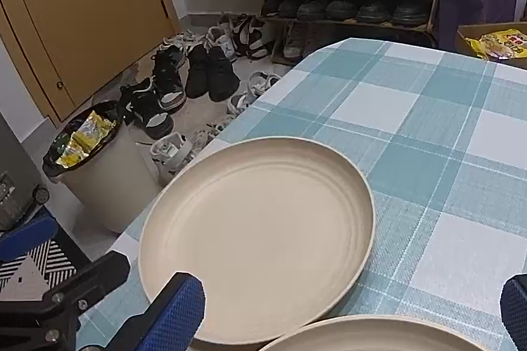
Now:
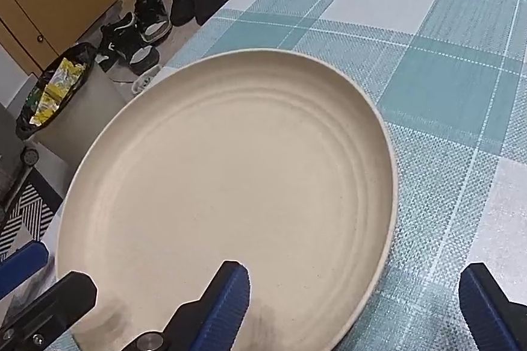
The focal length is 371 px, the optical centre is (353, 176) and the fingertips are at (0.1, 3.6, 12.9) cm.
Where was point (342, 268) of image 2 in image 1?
[338, 271]
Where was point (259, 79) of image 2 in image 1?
[290, 156]
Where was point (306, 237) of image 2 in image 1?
[318, 253]
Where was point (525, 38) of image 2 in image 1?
[470, 136]
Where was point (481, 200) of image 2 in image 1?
[427, 236]
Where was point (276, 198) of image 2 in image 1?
[298, 230]
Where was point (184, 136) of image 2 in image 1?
[237, 189]
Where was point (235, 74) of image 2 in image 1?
[274, 152]
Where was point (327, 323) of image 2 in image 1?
[324, 302]
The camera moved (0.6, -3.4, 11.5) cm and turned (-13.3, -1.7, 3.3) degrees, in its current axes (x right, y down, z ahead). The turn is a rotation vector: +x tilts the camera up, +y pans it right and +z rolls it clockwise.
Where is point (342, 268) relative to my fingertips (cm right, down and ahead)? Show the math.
Same point in image 1: (338, 271)
Lens distortion: small
Without the rotation = (338, 271) rotated by (13.3, 1.7, -3.3) degrees = (352, 183)
Shift in y = 183 - 268 = -85 px
Pixels from centre = 183 - 176 = 7 px
Depth = (focal length * move down - pixels from centre * move ahead) / shift = (371 * (-3.4) - 7 * 11.5) / (-85) = (-1261.4 - 80.5) / (-85) = -1341.9 / (-85) = 15.8 cm
Right of the camera = (x - centre x) * depth / focal length = (342 - 353) * 15.8 / 371 = -0.5 cm
Down from the camera = (y - centre y) * depth / focal length = (268 - 176) * 15.8 / 371 = 3.9 cm
From the fingertips = (right, down, depth) - fingertips = (-0.5, 3.9, 15.8) - (0.1, 3.6, 12.9) = (-0.6, 0.3, 2.9) cm
Between the fingers? no
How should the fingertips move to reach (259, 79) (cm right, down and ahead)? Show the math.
Same point in image 1: (290, 156)
Lens distortion: too large to triangulate
Depth by eye ~ 21.4 cm
Right of the camera ~ -5.7 cm
Down from the camera ~ -5.9 cm
From the fingertips = (right, down, depth) - fingertips = (-5.7, -5.9, 21.4) - (0.1, 3.6, 12.9) = (-5.8, -9.5, 8.5) cm
Between the fingers? no
